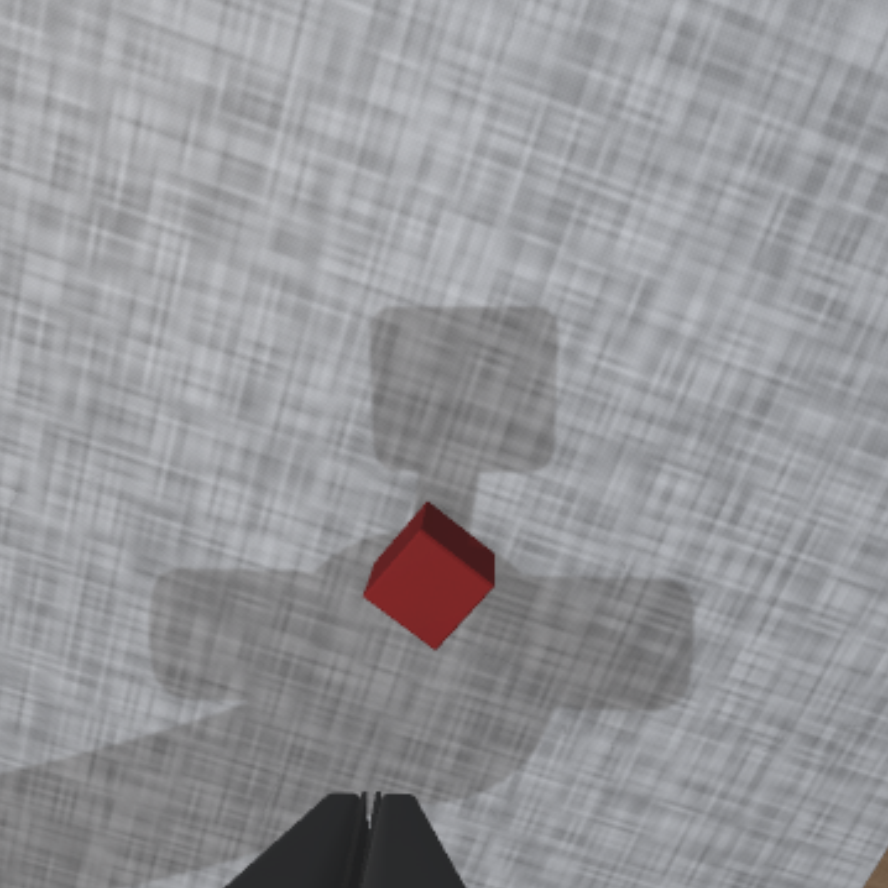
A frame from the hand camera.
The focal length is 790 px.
Q: Is the gripper pointing at point <488, 834> tightly enough, meaning within 0.05 m? (Y/N)
A: N
Q: From the fingertips, how would one move along the gripper's axes to arrive at point <716, 350>, in m?
A: right 0.071 m; up 0.042 m; forward 0.116 m
Q: how far do the fingers have to go forward to get to the block
(in m)
A: around 0.097 m
Q: sideways move needed to align with the block, in m?
A: right 0.002 m
Q: How far should you strafe to line up with point <869, 233>, in m?
A: right 0.103 m
Q: how much further forward from the gripper tips to point <488, 834>
(in m)
A: around 0.122 m
Q: Tell me whether the jaws would still fall short of point <869, 233> once pushed 0.05 m along their axis. (Y/N)
A: Y
